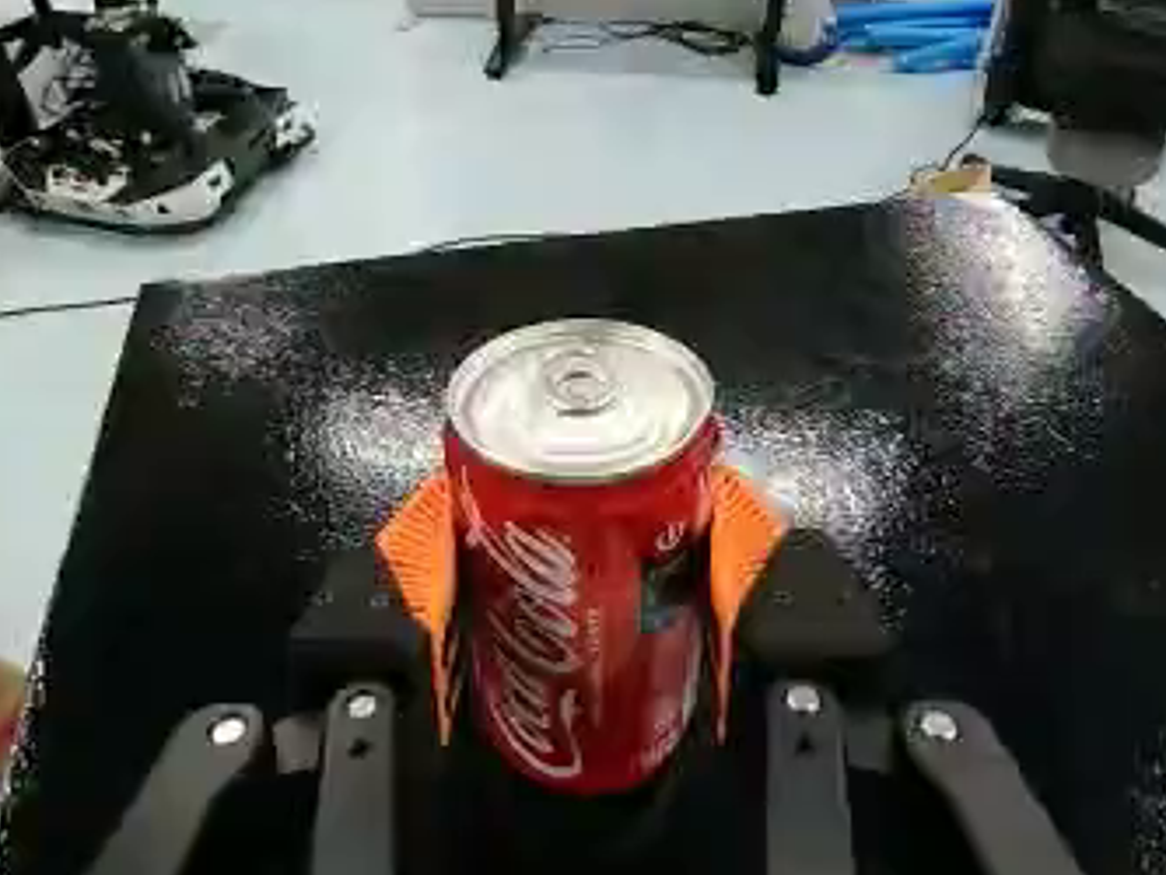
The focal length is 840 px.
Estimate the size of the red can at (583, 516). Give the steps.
Actual span ≈ 11.2 cm
Endpoints: (583, 320), (583, 792)
Span in pixels = 792 - 320 = 472 px
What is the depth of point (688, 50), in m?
2.906
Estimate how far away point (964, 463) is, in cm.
31.6
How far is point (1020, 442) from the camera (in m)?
0.325
